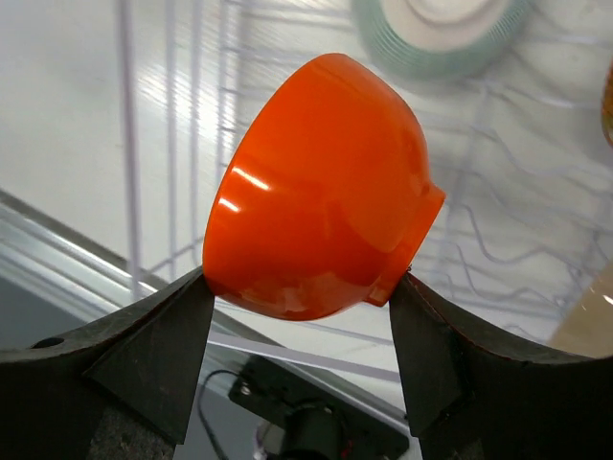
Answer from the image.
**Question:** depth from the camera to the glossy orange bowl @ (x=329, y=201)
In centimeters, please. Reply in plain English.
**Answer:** The depth of the glossy orange bowl @ (x=329, y=201) is 11.0 centimeters.

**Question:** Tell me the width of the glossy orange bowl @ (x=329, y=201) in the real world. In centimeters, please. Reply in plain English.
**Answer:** Width-wise, the glossy orange bowl @ (x=329, y=201) comes in at 6.5 centimeters.

